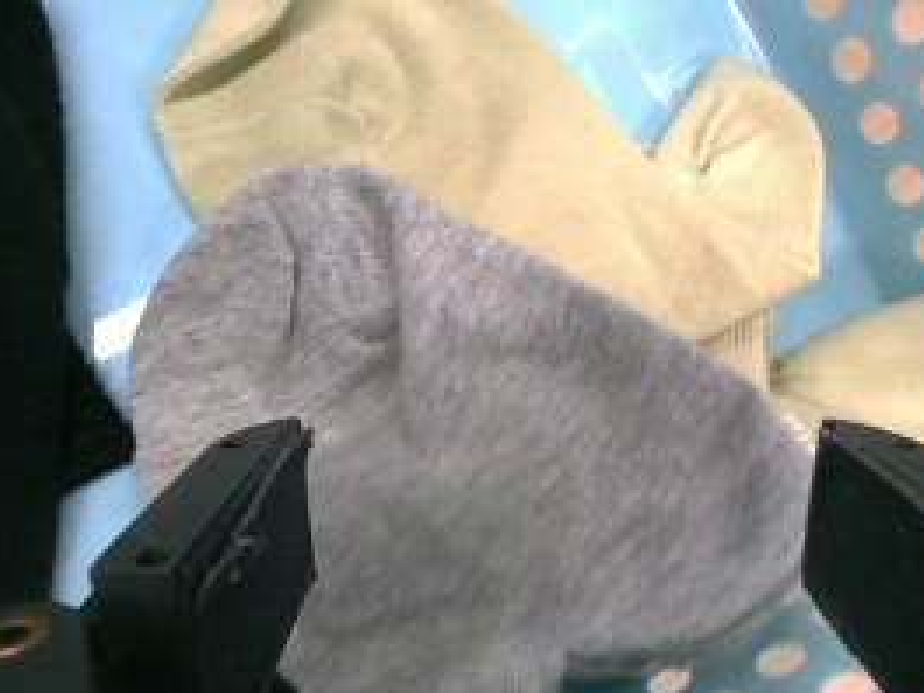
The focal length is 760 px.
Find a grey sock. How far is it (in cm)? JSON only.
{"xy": [561, 474], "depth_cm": 10.8}
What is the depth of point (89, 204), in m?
0.134
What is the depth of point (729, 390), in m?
0.102
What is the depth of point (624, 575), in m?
0.107
